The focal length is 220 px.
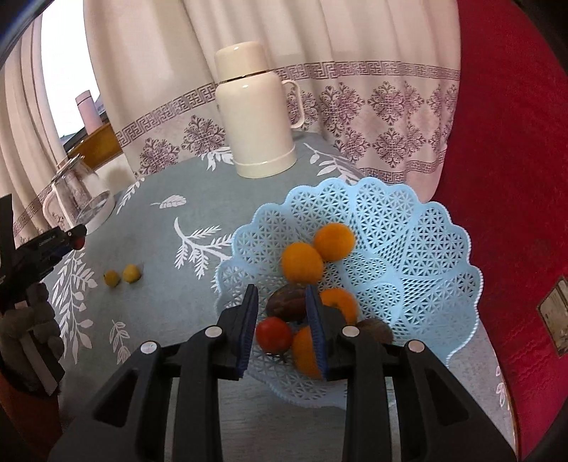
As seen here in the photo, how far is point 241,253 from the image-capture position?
20.0 cm

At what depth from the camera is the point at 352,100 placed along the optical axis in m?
0.58

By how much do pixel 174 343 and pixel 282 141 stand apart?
34.4 centimetres

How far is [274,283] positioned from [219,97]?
0.31 m

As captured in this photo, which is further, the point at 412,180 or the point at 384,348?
the point at 412,180

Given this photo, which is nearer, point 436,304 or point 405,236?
point 436,304

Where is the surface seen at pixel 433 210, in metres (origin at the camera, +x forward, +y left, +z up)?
(0.171, -0.145, 0.023)

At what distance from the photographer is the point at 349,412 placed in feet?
0.14

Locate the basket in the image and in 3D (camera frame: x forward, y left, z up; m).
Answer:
(419, 249), at (0.183, -0.134, -0.015)

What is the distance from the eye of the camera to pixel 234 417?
124mm

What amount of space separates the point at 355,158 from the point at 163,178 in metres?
0.62

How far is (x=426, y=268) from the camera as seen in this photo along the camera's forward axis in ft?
0.56

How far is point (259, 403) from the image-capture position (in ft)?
0.44

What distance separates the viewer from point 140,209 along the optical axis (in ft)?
1.30

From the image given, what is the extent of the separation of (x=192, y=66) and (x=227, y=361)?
0.62 meters

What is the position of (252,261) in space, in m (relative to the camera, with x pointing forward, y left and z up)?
(0.206, 0.028, -0.025)

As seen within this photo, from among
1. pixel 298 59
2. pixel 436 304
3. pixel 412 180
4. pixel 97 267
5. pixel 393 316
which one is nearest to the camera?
pixel 436 304

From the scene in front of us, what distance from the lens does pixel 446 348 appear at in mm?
96
